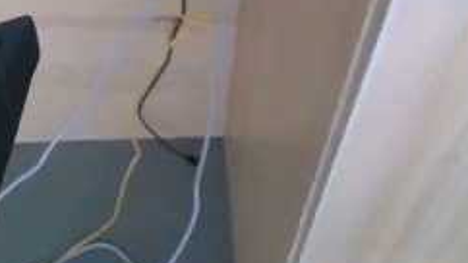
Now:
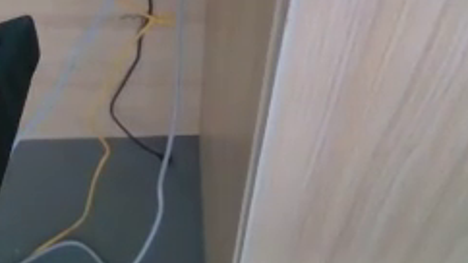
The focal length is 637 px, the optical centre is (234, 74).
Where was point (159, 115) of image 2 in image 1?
[188, 117]
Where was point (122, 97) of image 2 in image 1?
[151, 99]
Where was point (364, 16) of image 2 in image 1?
[455, 23]
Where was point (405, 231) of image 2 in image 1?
[461, 233]
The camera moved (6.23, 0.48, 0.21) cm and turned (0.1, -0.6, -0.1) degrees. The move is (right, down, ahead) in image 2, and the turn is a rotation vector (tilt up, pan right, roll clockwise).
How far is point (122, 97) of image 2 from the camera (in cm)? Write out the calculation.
Match in image 1: (151, 99)
Lens distortion: small
Without the rotation = (151, 99) rotated by (-0.1, 0.6, 0.1) degrees = (158, 100)
Disparity in x = 158 - 122 = 36 px
Pixels from centre = 158 - 234 = -76 px
Depth = (focal length * move right - pixels from centre * move ahead) / disparity = (637 * 6.23 - (-76) * 0.21) / 36 = (3968.51 - (-15.96)) / 36 = 3984.47 / 36 = 110.7 cm
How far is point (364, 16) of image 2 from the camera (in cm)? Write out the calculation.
Match in image 1: (455, 23)
Lens distortion: small
Without the rotation = (455, 23) rotated by (-0.1, 0.6, 0.1) degrees = (463, 24)
Disparity in x = 463 - 364 = 99 px
Pixels from centre = 463 - 234 = 229 px
Depth = (focal length * move right - pixels from centre * move ahead) / disparity = (637 * 6.23 - 229 * 0.21) / 99 = (3968.51 - 48.09) / 99 = 3920.42 / 99 = 39.6 cm
